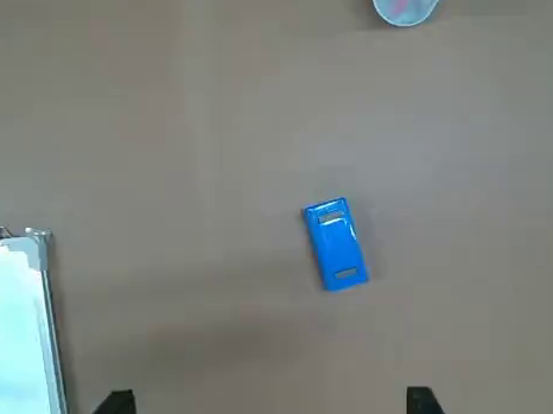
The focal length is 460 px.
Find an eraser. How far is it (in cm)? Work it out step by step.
Pixel: (336, 244)
Edge pixels: (324, 202), (348, 289)
Apparent size = sqrt((348 - 324)^2 + (289 - 202)^2) = 90 px
Physical size: about 11.0 cm
Distance from the camera = focal length * physical size / apparent size = 460 * 11.0 / 90 = 56.2 cm
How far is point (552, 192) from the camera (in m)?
0.590
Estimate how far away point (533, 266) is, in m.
0.594
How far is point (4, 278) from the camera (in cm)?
58.1
